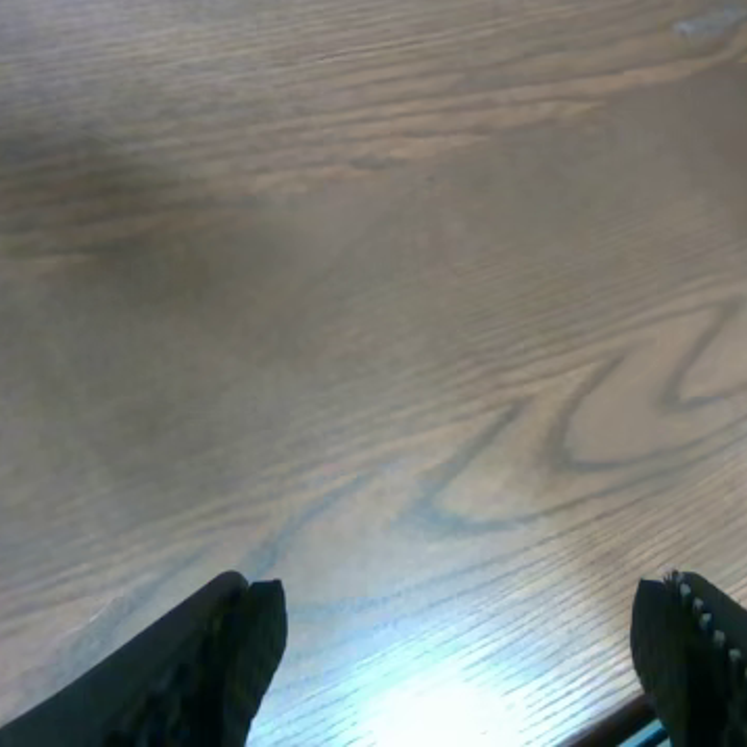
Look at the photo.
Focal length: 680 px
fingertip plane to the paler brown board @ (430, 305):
35.0 centimeters
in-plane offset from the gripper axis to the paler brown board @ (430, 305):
left by 2.1 centimeters; down by 8.5 centimeters
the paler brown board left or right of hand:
left
